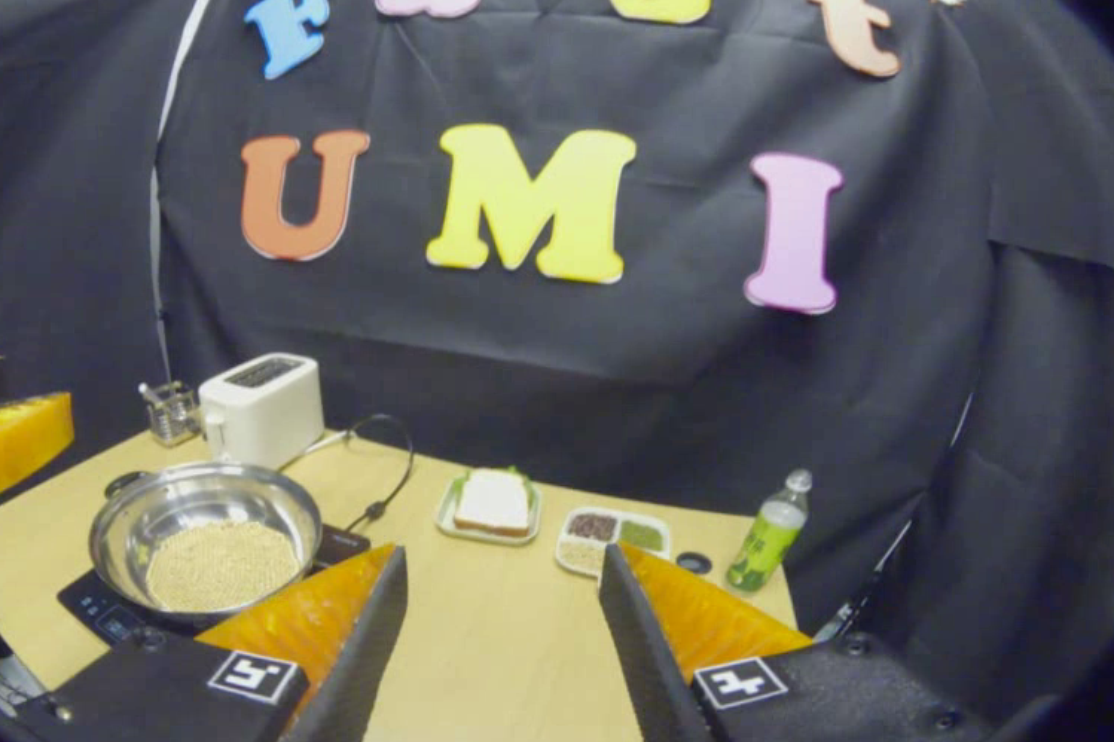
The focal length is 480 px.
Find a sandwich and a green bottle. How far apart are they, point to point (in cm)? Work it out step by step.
Sandwich: pixel (491, 506), depth ≈ 66.7 cm
Green bottle: pixel (774, 530), depth ≈ 47.6 cm
Difference across the image ≈ 34.0 cm
Depth difference = 66.7 - 47.6 = 19.1 cm
Distance = √(difference across the image² + depth difference²) = √(34.0² + 19.1²) = 39.0 cm
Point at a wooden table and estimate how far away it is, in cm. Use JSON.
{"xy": [503, 714], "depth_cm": 35.7}
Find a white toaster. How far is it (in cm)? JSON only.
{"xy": [262, 406], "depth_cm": 68.0}
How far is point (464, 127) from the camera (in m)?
0.80
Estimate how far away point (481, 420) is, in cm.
92.7
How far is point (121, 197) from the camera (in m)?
0.70
